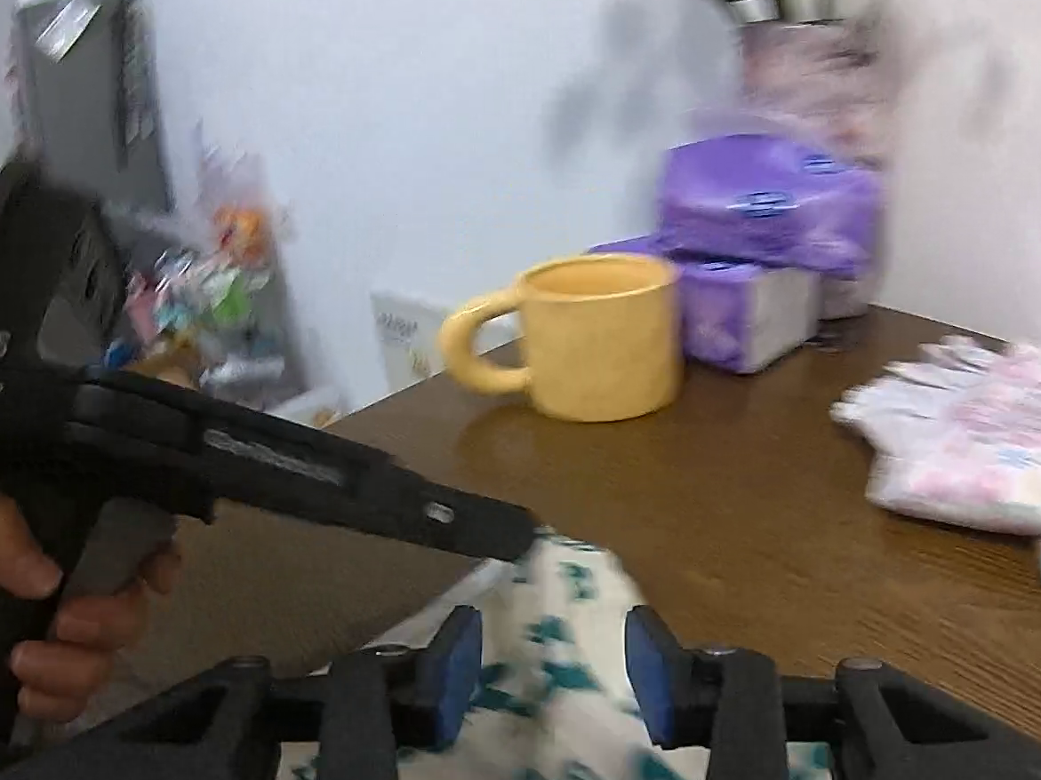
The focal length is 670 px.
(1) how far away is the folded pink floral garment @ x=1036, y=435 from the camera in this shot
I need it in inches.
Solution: Roughly 10.0 inches from the viewpoint.
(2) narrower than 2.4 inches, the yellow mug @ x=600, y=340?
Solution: No.
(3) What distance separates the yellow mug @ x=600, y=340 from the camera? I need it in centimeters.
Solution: Estimated at 36.0 centimeters.
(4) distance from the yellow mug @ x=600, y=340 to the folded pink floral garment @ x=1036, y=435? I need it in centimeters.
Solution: Around 23.5 centimeters.
